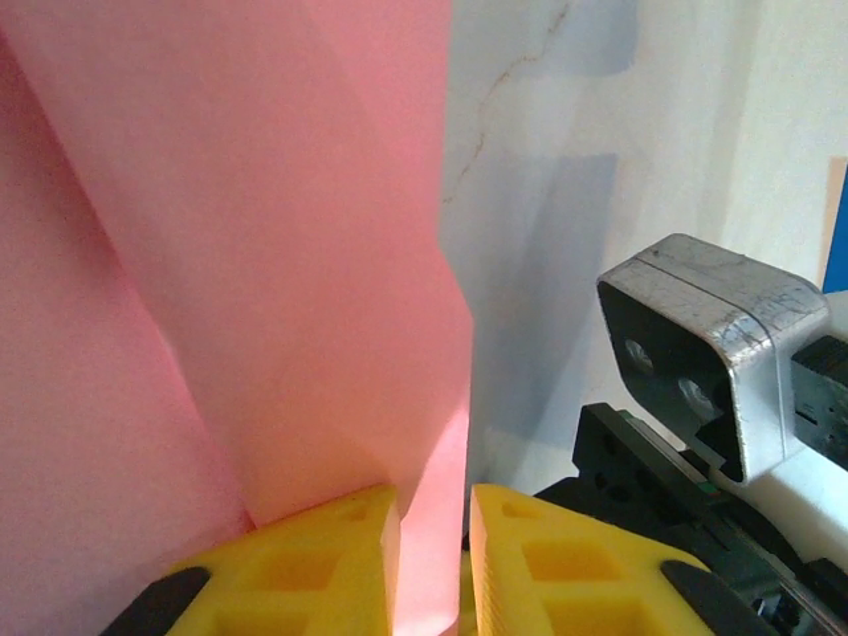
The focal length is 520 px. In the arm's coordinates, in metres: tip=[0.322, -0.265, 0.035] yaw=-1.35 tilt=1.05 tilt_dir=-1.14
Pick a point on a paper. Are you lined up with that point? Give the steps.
Paper: pixel (239, 266)
Where the gripper would land if lowered vertically: (367, 487)
Error right in the image ≈ -0.022 m
Error up in the image ≈ 0.046 m
Image right, in the arm's axes = (cos(yaw), sin(yaw)) = (cos(-1.35), sin(-1.35)) = (0.219, -0.976)
Image up, in the arm's axes = (-sin(yaw), cos(yaw)) = (0.976, 0.219)
Move = error right × image right + error up × image up = -0.022 × (0.219, -0.976) + 0.046 × (0.976, 0.219) = (0.040, 0.032) m
Goal = tip + move = (0.322, -0.265) + (0.040, 0.032) = (0.362, -0.233) m
Distance to move = √(0.040² + 0.032²) = 0.051 m
Lined up (within 0.02 m)? 0.051 ≥ 0.02, so no
